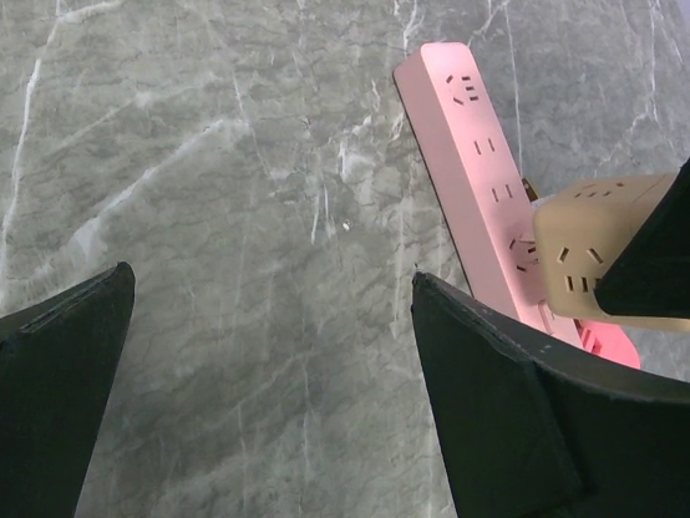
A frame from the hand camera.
> How far ahead along the tool axis is the pink power strip from the TCP?
126 mm.
> Forward distance along the approach axis, fingertips to the tan socket cube?
52 mm.
> Which way is the pink power strip, left or right of the gripper jaws?
Right.
> In the left-right direction, how far is the tan socket cube from the fingers?
133 mm to the right.
